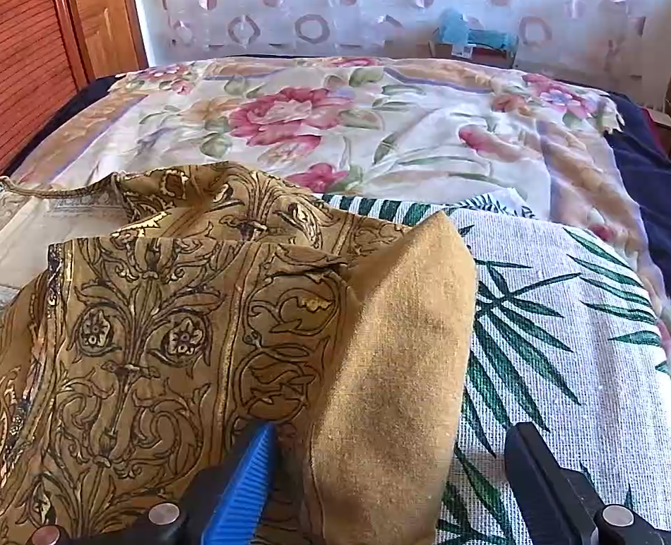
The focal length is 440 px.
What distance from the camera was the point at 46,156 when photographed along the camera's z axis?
777 millimetres

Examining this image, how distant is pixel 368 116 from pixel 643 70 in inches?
55.62

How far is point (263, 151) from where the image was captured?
28.24 inches

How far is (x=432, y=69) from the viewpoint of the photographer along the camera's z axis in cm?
94.3

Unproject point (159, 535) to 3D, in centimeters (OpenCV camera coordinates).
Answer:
(-3.4, 4.6, 6.5)

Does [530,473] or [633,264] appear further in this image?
[633,264]

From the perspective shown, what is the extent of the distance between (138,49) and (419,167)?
1.953m

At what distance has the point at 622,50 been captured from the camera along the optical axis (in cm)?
131.4

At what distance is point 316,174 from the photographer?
0.640 m

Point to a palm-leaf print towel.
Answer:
(564, 373)

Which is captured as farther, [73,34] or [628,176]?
[73,34]

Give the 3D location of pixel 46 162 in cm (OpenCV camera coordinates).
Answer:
(-61.6, -24.7, 76.0)

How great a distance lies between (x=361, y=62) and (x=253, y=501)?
1086mm

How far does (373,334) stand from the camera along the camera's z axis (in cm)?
10.9

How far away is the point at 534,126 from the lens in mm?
723

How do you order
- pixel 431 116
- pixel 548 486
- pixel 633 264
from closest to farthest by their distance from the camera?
1. pixel 548 486
2. pixel 633 264
3. pixel 431 116

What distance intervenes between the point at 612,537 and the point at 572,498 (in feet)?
0.042

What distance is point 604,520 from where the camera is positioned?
6.0 cm
